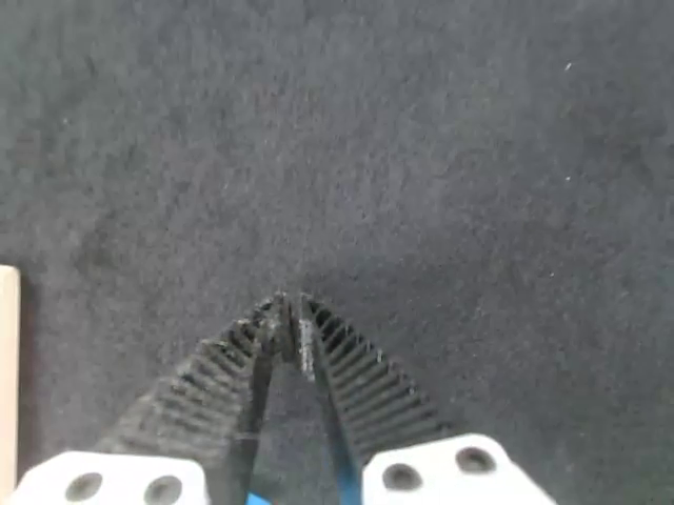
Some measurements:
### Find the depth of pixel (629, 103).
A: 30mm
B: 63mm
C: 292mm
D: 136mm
D: 136mm

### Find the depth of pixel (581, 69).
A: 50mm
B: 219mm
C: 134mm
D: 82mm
C: 134mm

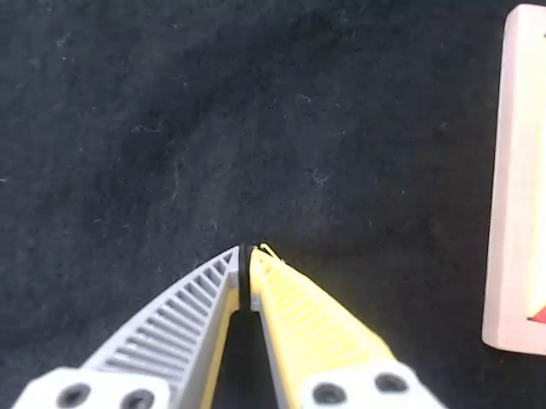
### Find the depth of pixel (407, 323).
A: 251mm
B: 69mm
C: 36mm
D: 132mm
D: 132mm

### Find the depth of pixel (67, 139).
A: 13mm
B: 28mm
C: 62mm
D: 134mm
D: 134mm

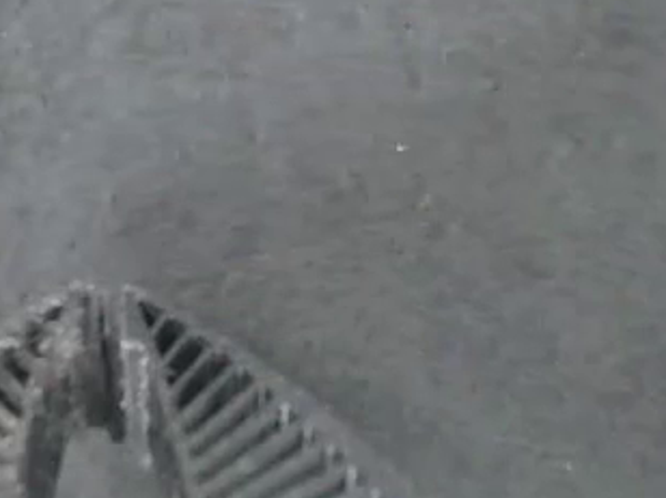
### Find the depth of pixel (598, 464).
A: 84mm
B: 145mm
B: 145mm

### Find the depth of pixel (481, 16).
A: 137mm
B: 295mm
A: 137mm

